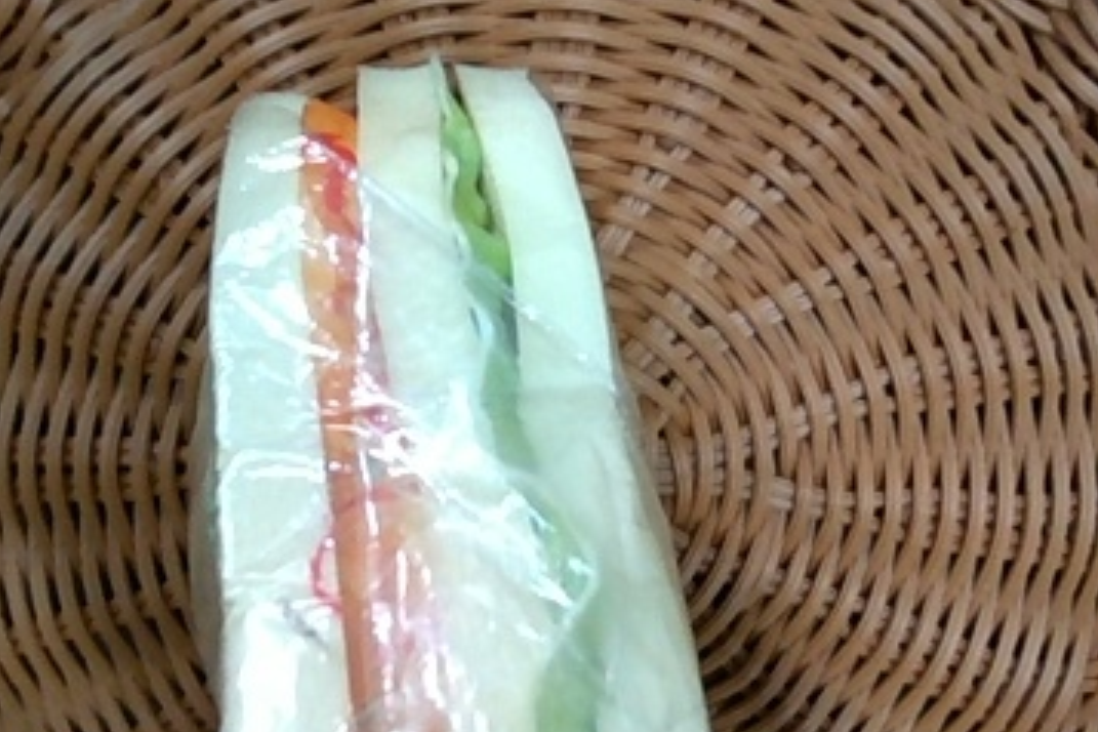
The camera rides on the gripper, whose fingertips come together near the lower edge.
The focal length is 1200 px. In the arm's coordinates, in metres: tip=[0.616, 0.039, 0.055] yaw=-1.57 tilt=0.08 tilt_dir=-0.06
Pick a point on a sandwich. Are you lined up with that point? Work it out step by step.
Sandwich: pixel (447, 604)
Going straight down, the gripper lands at: (473, 724)
Gap right in the picture ~ -0.002 m
Gap up in the picture ~ 0.021 m
Picture right, in the arm's axes = (cos(yaw), sin(yaw)) = (cos(-1.57), sin(-1.57)) = (0.001, -1.000)
Picture up, in the arm's axes = (-sin(yaw), cos(yaw)) = (1.000, 0.001)
Move = gap right * picture right + gap up * picture up = -0.002 * (0.001, -1.000) + 0.021 * (1.000, 0.001) = (0.021, 0.002) m
New position = tip + move = (0.616, 0.039) + (0.021, 0.002) = (0.637, 0.041) m
Distance to move = sqrt(0.021**2 + 0.002**2) = 0.021 m
Lined up (within 0.02 m)? 0.021 >= 0.02, so no
